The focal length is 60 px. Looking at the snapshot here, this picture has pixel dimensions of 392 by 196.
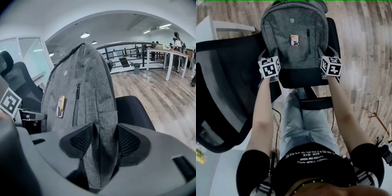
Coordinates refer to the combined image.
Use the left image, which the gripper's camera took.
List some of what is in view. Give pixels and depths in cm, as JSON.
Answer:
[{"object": "backpack", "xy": [99, 141], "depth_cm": 9.2}]

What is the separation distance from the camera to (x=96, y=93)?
0.109m

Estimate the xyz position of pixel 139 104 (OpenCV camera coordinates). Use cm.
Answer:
(18.2, 2.8, 21.8)

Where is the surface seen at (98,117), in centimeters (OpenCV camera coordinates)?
(0.1, 3.4, 10.0)

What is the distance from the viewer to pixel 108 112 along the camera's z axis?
9.8cm

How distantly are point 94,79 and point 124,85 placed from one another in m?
1.279

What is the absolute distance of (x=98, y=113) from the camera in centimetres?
10.2

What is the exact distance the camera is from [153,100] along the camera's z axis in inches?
26.15

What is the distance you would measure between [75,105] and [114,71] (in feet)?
7.170

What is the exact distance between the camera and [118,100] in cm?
25.6

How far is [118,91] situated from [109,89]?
3.491 ft

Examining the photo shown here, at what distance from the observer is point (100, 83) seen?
0.107 m

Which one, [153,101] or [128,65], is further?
[128,65]

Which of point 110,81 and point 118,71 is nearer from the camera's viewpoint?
point 110,81

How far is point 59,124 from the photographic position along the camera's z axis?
160 mm

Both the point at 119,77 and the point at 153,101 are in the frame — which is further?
the point at 119,77

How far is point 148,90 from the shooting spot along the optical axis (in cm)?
85.3

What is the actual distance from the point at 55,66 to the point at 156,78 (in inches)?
76.30
